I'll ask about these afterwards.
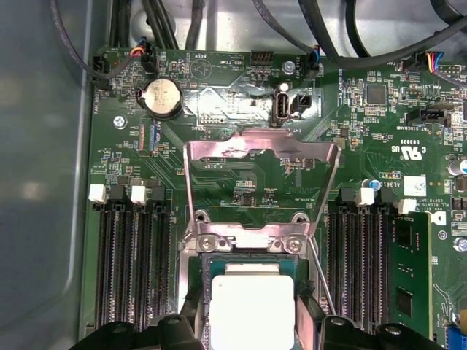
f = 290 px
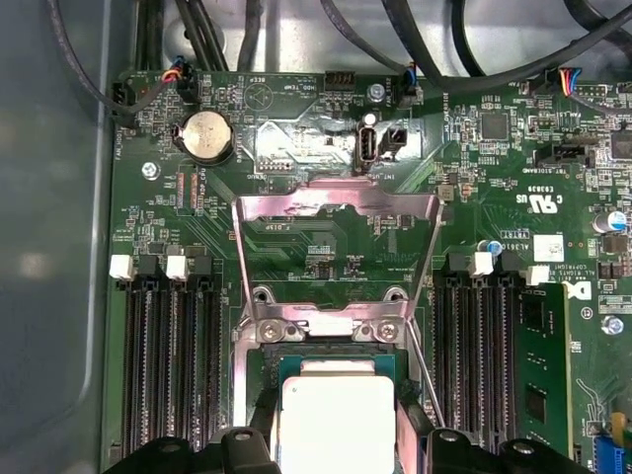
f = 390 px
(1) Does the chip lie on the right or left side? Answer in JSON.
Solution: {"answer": "right"}
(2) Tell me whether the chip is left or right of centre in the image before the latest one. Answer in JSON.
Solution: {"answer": "right"}
